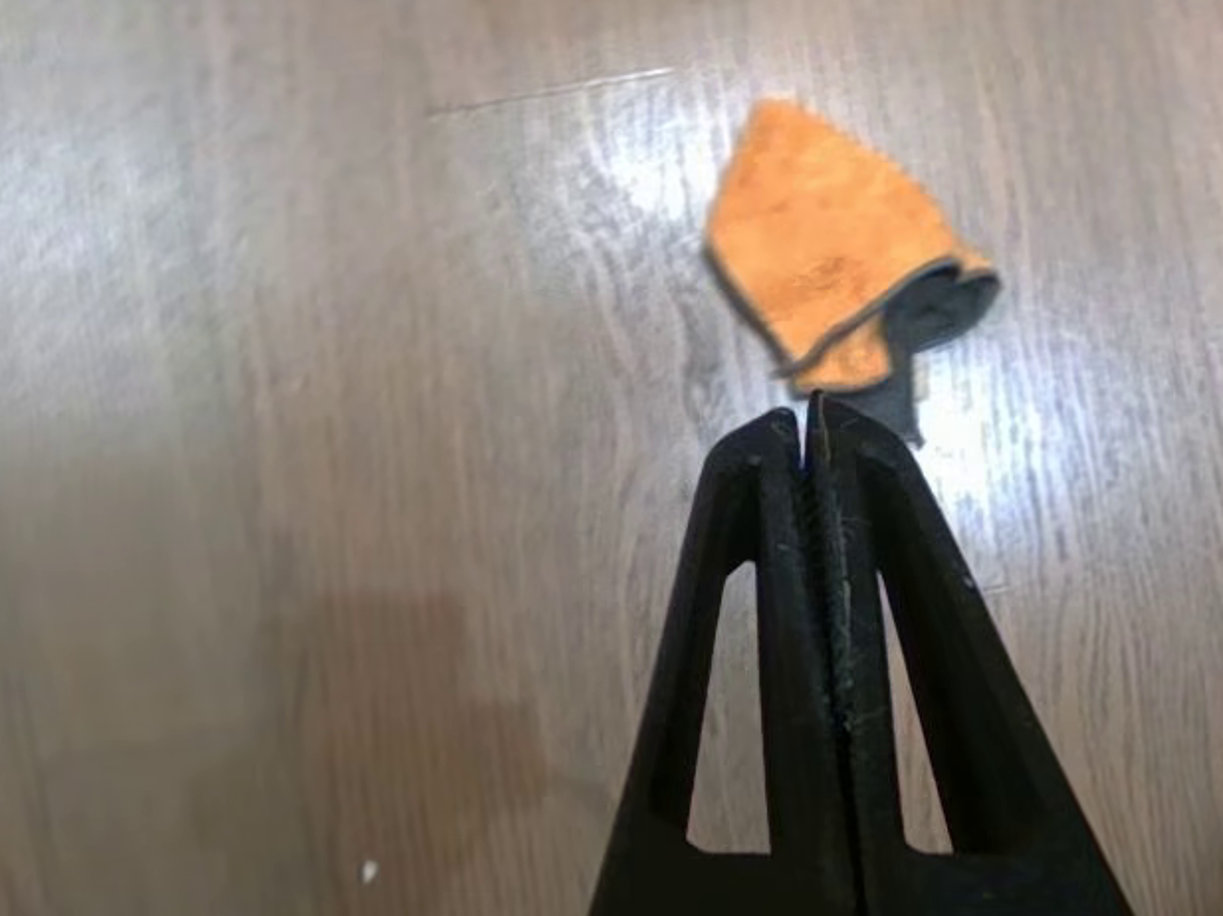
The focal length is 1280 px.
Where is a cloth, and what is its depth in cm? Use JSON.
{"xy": [823, 244], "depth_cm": 64.5}
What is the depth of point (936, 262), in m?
0.636
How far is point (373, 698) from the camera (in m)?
0.656
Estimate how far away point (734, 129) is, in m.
0.674
